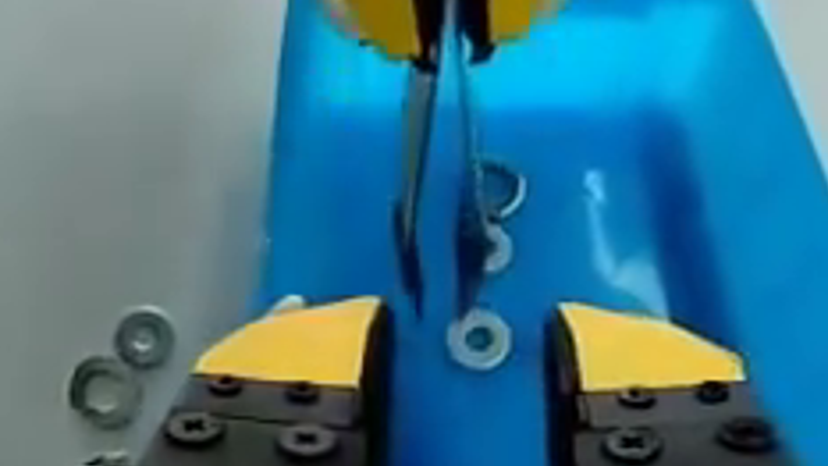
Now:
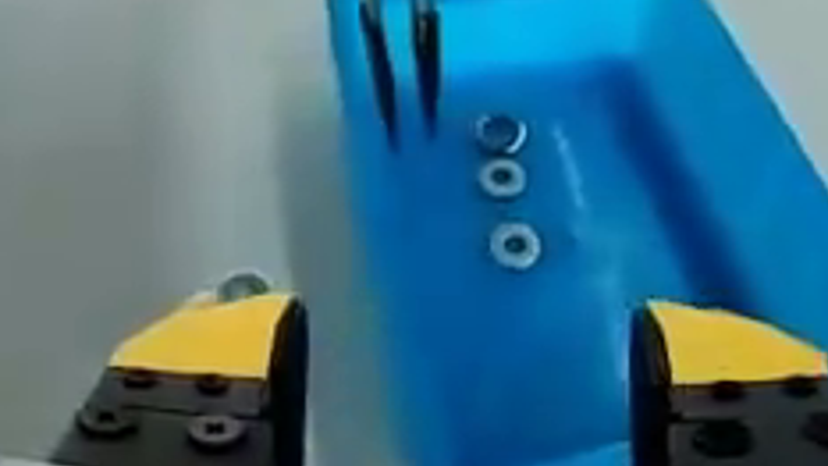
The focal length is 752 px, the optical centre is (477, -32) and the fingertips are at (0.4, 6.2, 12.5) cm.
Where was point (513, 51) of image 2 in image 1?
[549, 86]
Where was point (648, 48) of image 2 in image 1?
[698, 99]
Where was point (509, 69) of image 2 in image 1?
[543, 107]
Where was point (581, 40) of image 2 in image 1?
[625, 82]
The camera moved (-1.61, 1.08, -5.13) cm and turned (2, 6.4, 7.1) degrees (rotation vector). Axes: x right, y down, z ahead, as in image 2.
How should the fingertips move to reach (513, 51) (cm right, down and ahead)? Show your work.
Match in image 1: (549, 86)
Lens distortion: small
Without the rotation = (549, 86) rotated by (-2, -6.4, -7.1) degrees = (481, 108)
Shift in y = 108 - 51 = 57 px
Pixels from centre = 108 - (-32) = 140 px
Depth = (focal length × move down - pixels from centre × move ahead) / shift = (752 × 1.08 - 140 × (-5.13)) / 57 = (812.16 - (-718.2)) / 57 = 1530.36 / 57 = 26.8 cm
Right of the camera = (x - centre x) × depth / focal length = (513 - 477) × 26.8 / 752 = 1.3 cm
Down from the camera = (y - centre y) × depth / focal length = (51 - (-32)) × 26.8 / 752 = 3.0 cm
Offset = (right, down, depth) - fingertips = (1.3, 3.0, 26.8) - (0.4, 6.2, 12.5) = (0.9, -3.2, 14.3) cm
Between the fingers? no
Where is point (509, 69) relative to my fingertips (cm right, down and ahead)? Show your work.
Match in image 1: (543, 107)
Lens distortion: small
Without the rotation = (543, 107) rotated by (-2, -6.4, -7.1) degrees = (478, 129)
Shift in y = 129 - 69 = 60 px
Pixels from centre = 129 - (-32) = 161 px
Depth = (focal length × move down - pixels from centre × move ahead) / shift = (752 × 1.08 - 161 × (-5.13)) / 60 = (812.16 - (-825.93)) / 60 = 1638.09 / 60 = 27.3 cm
Right of the camera = (x - centre x) × depth / focal length = (509 - 477) × 27.3 / 752 = 1.2 cm
Down from the camera = (y - centre y) × depth / focal length = (69 - (-32)) × 27.3 / 752 = 3.7 cm
Offset = (right, down, depth) - fingertips = (1.2, 3.7, 27.3) - (0.4, 6.2, 12.5) = (0.8, -2.5, 14.8) cm
Between the fingers? no
